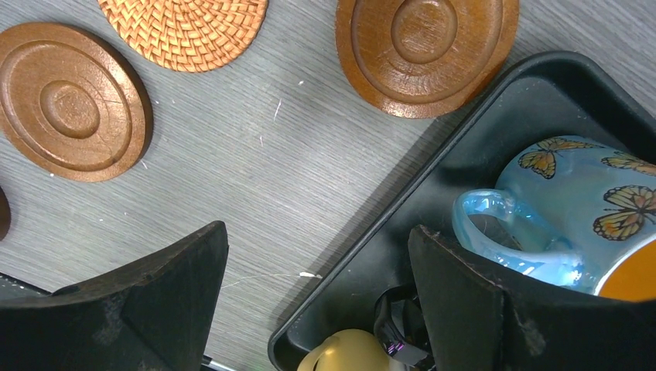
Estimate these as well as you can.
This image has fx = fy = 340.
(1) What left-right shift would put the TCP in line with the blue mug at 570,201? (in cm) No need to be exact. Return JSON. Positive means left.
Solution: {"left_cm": -14}
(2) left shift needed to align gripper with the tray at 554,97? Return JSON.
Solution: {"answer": false}
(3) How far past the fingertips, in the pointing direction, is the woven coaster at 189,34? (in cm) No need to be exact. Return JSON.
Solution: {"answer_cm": 13}
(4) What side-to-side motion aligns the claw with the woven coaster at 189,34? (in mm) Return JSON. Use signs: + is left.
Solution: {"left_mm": 82}
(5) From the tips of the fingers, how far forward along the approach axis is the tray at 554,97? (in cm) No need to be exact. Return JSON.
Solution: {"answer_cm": 11}
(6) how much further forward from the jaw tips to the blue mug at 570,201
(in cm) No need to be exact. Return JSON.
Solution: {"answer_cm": 3}
